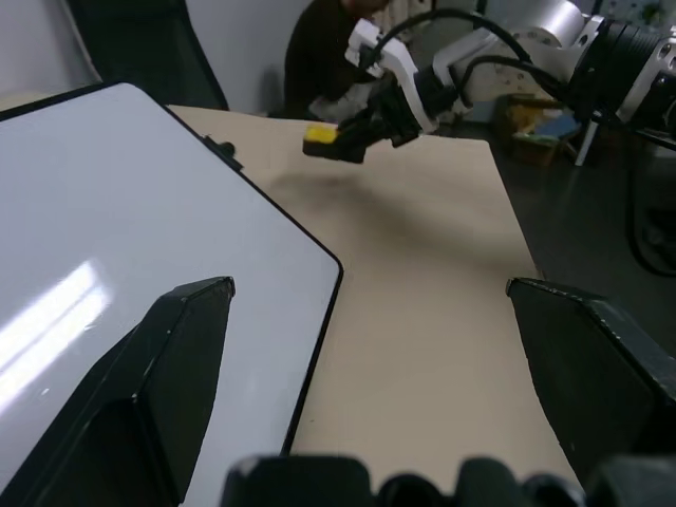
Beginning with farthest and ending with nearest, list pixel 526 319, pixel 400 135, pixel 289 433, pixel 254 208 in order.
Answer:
pixel 400 135, pixel 254 208, pixel 289 433, pixel 526 319

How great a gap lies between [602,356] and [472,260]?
33.5 centimetres

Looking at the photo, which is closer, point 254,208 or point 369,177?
point 254,208

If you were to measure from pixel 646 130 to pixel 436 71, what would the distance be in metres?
0.174

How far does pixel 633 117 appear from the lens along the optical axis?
1.023 ft

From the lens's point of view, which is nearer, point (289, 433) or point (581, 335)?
point (581, 335)

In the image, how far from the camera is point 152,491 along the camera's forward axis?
66mm

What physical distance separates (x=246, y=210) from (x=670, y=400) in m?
0.257

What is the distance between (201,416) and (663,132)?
1.246 feet

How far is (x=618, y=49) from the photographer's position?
29.7 centimetres

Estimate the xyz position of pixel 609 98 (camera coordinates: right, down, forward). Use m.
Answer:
(0.209, -0.123, 0.312)

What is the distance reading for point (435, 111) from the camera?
0.383m

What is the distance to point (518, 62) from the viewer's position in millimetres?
326

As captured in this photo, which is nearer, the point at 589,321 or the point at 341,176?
the point at 589,321

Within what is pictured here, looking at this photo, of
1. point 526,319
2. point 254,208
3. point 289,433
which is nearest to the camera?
point 526,319

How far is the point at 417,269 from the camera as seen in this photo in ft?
1.219

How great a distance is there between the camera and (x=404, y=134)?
40.3 cm

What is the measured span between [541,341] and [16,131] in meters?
0.238

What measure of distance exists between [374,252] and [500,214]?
0.173m

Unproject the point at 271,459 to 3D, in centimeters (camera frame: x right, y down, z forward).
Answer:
(-0.9, 2.7, 5.4)

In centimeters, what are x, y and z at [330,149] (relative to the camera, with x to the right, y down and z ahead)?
(-0.7, -11.6, 44.3)

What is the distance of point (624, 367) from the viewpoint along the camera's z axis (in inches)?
2.52

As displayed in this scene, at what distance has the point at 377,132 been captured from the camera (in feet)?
1.355
